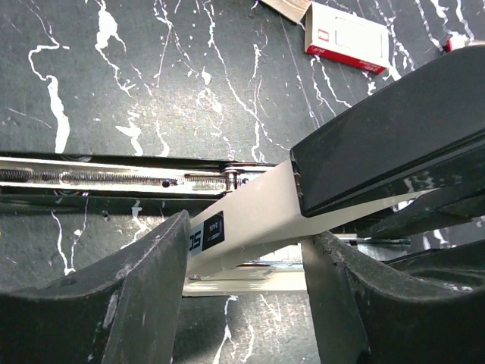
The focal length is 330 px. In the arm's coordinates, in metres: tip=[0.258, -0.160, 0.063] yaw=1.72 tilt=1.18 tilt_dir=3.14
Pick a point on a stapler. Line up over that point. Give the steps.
Stapler: at (252, 216)
Going straight down, the gripper lands at: (244, 224)
Offset right in the image ≈ -0.007 m, after correcting for the viewing angle (in raw pixels, the point is right of the landing spot)
Offset up in the image ≈ -0.002 m
Image right, in the arm's axes = (cos(yaw), sin(yaw)) = (cos(1.72), sin(1.72)) = (-0.149, 0.989)
Image up, in the arm's axes = (-sin(yaw), cos(yaw)) = (-0.989, -0.149)
Move = offset right × image right + offset up × image up = -0.007 × (-0.149, 0.989) + (-0.002) × (-0.989, -0.149) = (0.003, -0.007) m
New position = tip + move = (0.258, -0.160) + (0.003, -0.007) = (0.261, -0.167) m
Length of the move = √(0.003² + (-0.007)²) = 0.008 m
Lined up before the move (within 0.02 m)? 0.008 < 0.02, so yes
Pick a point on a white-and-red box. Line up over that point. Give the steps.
White-and-red box: at (347, 34)
Going straight down, the gripper lands at: (244, 224)
Offset right in the image ≈ 0.095 m
Offset up in the image ≈ 0.157 m
Image right, in the arm's axes = (cos(yaw), sin(yaw)) = (cos(1.72), sin(1.72)) = (-0.149, 0.989)
Image up, in the arm's axes = (-sin(yaw), cos(yaw)) = (-0.989, -0.149)
Move = offset right × image right + offset up × image up = 0.095 × (-0.149, 0.989) + 0.157 × (-0.989, -0.149) = (-0.169, 0.071) m
New position = tip + move = (0.258, -0.160) + (-0.169, 0.071) = (0.089, -0.089) m
Length of the move = √((-0.169)² + 0.071²) = 0.183 m
Lined up before the move (within 0.02 m)? 0.183 ≥ 0.02, so no
